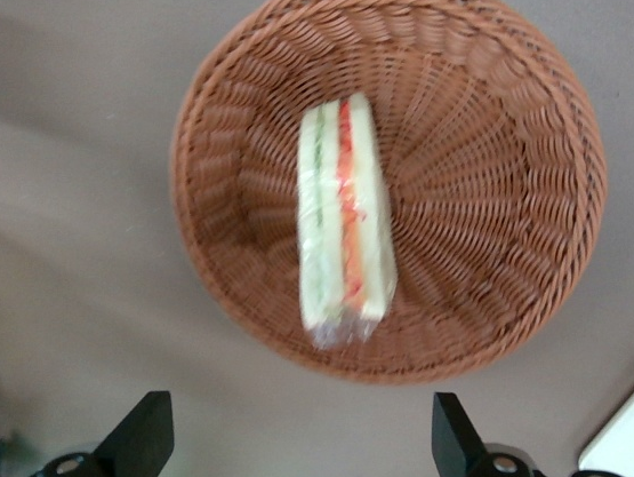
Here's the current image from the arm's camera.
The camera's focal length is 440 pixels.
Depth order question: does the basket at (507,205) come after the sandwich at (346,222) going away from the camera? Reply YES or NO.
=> YES.
